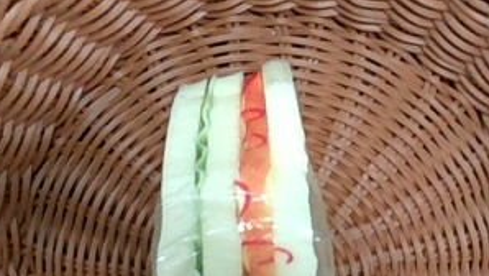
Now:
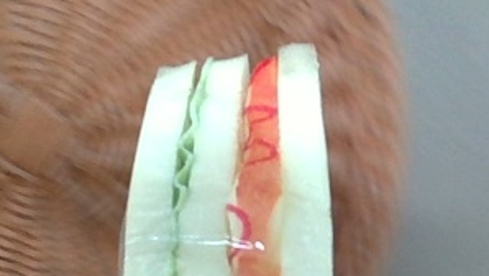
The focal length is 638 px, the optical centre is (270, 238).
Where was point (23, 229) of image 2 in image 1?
out of view
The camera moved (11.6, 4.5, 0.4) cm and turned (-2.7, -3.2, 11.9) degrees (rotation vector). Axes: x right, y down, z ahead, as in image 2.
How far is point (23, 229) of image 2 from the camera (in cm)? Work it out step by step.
Same point in image 1: out of view, so can't triangulate
Estimated depth ~ 28.2 cm
